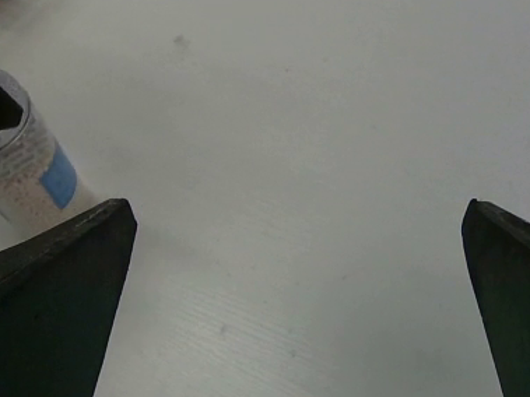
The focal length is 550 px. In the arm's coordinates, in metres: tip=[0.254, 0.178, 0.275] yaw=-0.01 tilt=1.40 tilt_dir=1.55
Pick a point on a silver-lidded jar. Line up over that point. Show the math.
Silver-lidded jar: at (17, 167)
Going straight down, the gripper lands at: (275, 368)
Offset right in the image ≈ -0.156 m
Offset up in the image ≈ 0.090 m
Image right, in the arm's axes = (cos(yaw), sin(yaw)) = (cos(-0.01), sin(-0.01)) = (1.000, -0.010)
Image up, in the arm's axes = (-sin(yaw), cos(yaw)) = (0.010, 1.000)
Move = offset right * image right + offset up * image up = -0.156 * (1.000, -0.010) + 0.090 * (0.010, 1.000) = (-0.155, 0.092) m
New position = tip + move = (0.254, 0.178) + (-0.155, 0.092) = (0.099, 0.270) m
Distance to move = sqrt((-0.155)^2 + 0.092^2) = 0.180 m
Already lined up (within 0.02 m)? 0.180 >= 0.02, so no
